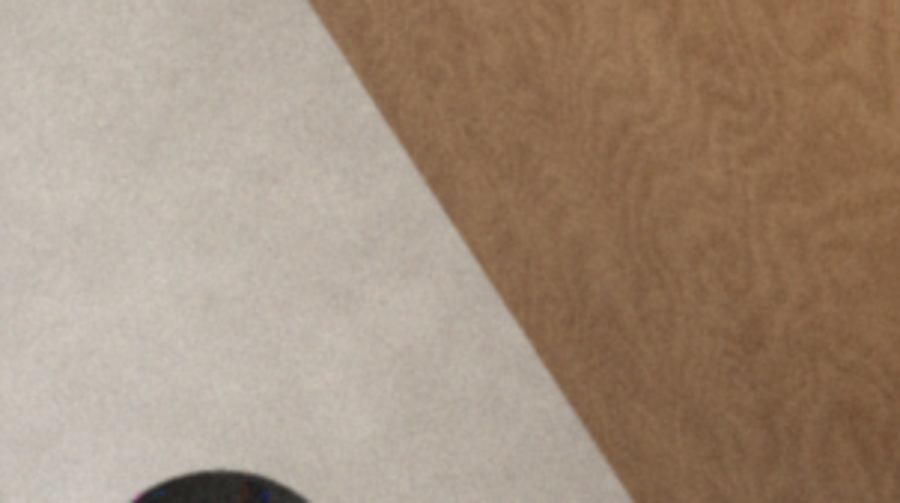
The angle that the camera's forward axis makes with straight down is 30°.
